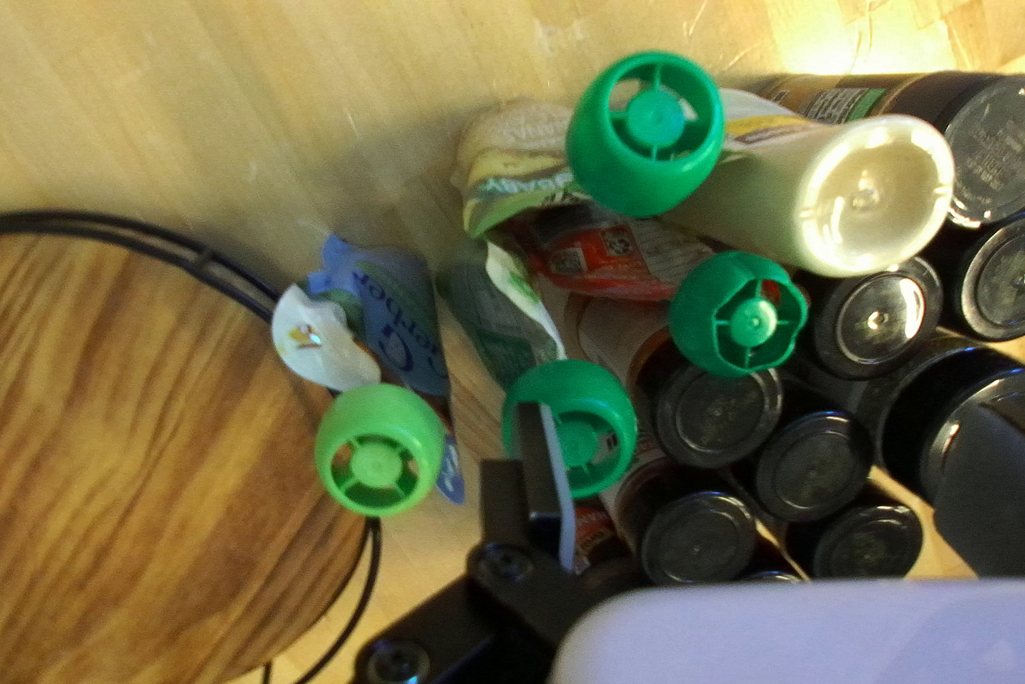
Which sits in front relative to the camera, the green cap near (642, 146) or the cream-lidded bottle? Reply in plain English.
Looks like the green cap.
What depth does the camera see the lime cap near (379, 443) at? Reply in plain English.
That's 7in.
